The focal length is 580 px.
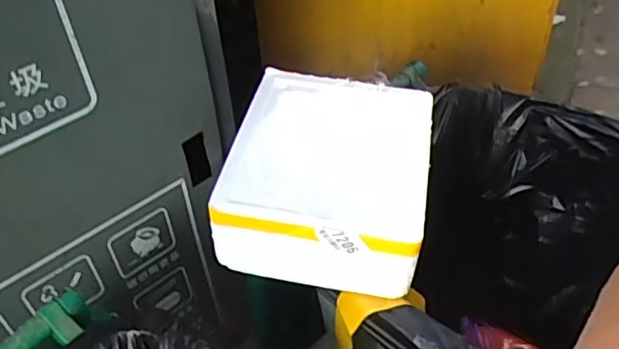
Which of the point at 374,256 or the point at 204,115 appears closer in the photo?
the point at 374,256

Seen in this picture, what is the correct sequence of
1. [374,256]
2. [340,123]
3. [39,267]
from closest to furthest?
1. [374,256]
2. [340,123]
3. [39,267]

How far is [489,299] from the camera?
1053mm

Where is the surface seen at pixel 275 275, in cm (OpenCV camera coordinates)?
(-3.8, 11.3, 65.3)

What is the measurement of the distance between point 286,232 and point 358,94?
23.6 cm

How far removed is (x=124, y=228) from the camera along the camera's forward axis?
0.906m

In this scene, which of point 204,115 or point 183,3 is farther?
point 204,115

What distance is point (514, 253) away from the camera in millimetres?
986

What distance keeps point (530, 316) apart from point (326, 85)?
1.950 ft

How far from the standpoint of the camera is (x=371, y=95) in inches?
29.35

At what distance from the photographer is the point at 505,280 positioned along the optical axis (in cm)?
101.8

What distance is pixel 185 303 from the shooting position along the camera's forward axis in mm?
1107

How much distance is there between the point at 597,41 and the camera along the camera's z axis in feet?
7.919

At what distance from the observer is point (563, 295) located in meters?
0.984

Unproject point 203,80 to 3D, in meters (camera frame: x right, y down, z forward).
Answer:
(-0.156, -0.138, 0.863)

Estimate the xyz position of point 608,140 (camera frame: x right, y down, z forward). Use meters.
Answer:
(0.420, -0.048, 0.822)

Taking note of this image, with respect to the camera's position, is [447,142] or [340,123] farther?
[447,142]

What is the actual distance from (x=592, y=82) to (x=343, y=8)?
3.883 ft

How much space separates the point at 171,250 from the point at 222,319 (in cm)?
22.9

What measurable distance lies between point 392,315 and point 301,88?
30.4 cm

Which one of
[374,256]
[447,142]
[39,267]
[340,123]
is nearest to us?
[374,256]

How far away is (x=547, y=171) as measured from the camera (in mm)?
894

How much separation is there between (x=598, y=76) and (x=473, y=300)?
4.924ft
